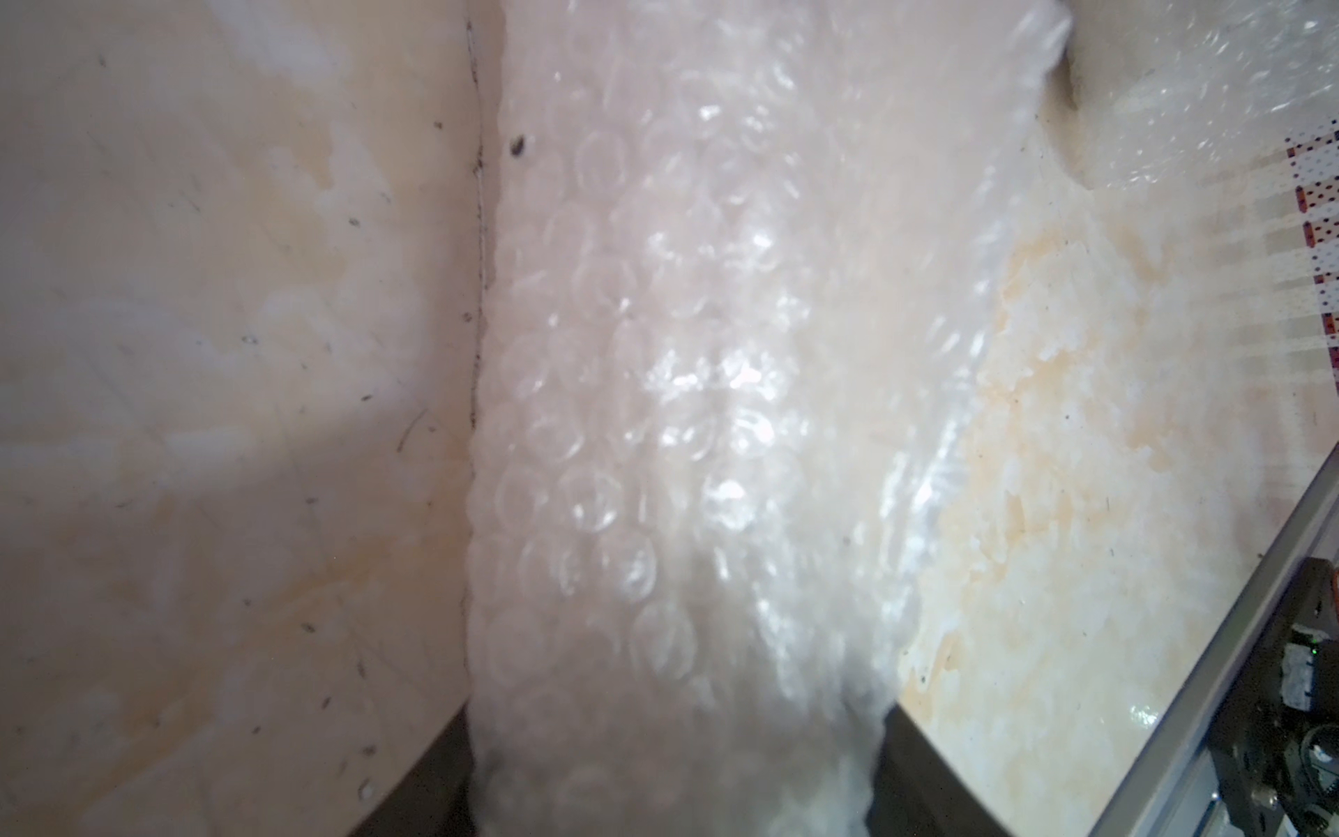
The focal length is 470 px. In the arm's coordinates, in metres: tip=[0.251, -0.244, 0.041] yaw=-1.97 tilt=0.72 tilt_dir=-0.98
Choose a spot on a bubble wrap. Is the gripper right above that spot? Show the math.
Bubble wrap: pixel (1188, 71)
Spot straight below the gripper: (624, 633)
Gap right in the image ~ 0.217 m
Gap up in the image ~ 0.189 m
Image right, in the arm's axes = (cos(yaw), sin(yaw)) = (cos(-1.97), sin(-1.97)) = (-0.389, -0.921)
Image up, in the arm's axes = (-sin(yaw), cos(yaw)) = (0.921, -0.389)
Move = gap right * image right + gap up * image up = 0.217 * (-0.389, -0.921) + 0.189 * (0.921, -0.389) = (0.090, -0.273) m
Goal = tip + move = (0.251, -0.244) + (0.090, -0.273) = (0.341, -0.517) m
Distance to move = sqrt(0.090**2 + (-0.273)**2) = 0.287 m
Lined up (within 0.02 m)? 0.287 >= 0.02, so no
